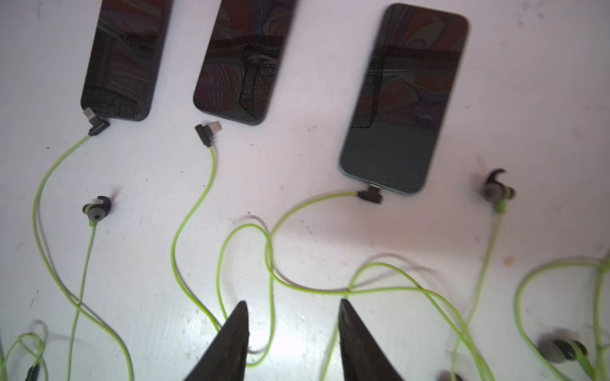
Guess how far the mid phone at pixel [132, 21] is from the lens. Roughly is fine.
0.21 meters from the camera.
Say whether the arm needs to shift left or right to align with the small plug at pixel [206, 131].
The answer is left.
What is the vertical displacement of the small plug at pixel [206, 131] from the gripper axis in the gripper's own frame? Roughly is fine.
Go 0.05 meters up.
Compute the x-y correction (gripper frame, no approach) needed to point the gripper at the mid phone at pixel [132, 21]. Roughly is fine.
Shift 0.17 meters left and 0.13 meters up.
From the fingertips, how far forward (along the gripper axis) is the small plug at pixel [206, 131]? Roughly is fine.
About 0.14 meters.
